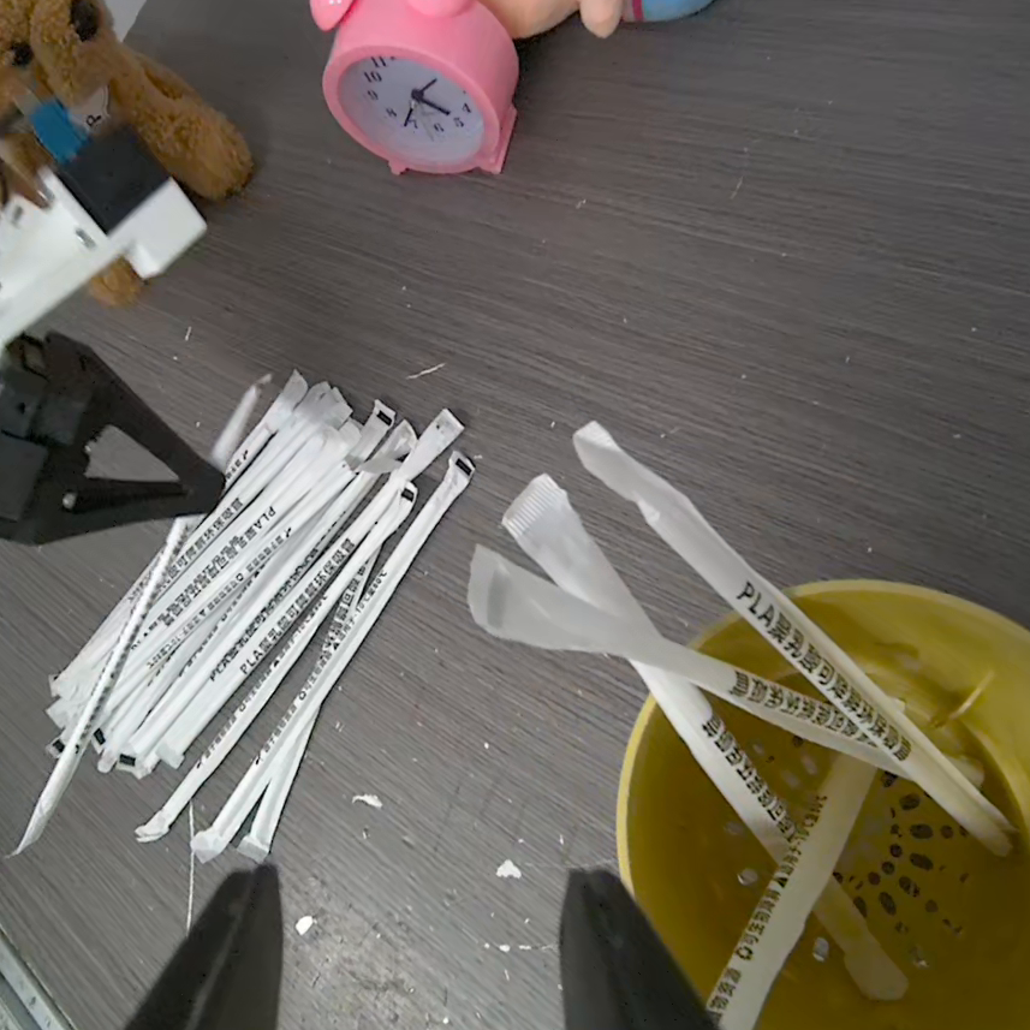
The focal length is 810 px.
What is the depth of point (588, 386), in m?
0.417
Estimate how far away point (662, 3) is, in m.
0.431
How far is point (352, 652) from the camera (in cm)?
42.0
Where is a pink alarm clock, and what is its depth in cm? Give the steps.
Location: (423, 53)
Endpoints: (326, 67), (510, 37)
Size in the image = √((510 - 326)² + (67 - 37)²) = 186 px
Real size ≈ 9.8 cm
Distance from the camera = focal length · real size / size in the image = 810 · 9.8 / 186 = 42.7 cm
